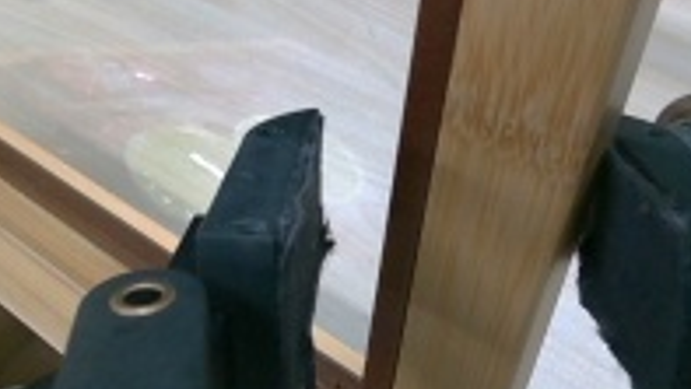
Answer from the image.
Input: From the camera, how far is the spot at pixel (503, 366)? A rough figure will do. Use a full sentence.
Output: The spot at pixel (503, 366) lies at roughly 4in from the camera.
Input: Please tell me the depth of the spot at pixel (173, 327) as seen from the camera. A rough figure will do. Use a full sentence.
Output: Measured from the camera, the spot at pixel (173, 327) is 3in away.
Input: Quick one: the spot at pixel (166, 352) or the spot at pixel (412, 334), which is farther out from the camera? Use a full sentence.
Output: Comparing the spot at pixel (166, 352) and the spot at pixel (412, 334), the more distant object is the spot at pixel (412, 334).
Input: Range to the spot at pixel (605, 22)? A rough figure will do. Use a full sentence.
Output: In camera coordinates, the spot at pixel (605, 22) has a depth of 3in.
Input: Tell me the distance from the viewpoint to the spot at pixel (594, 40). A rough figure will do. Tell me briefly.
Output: The depth of the spot at pixel (594, 40) is 3in.
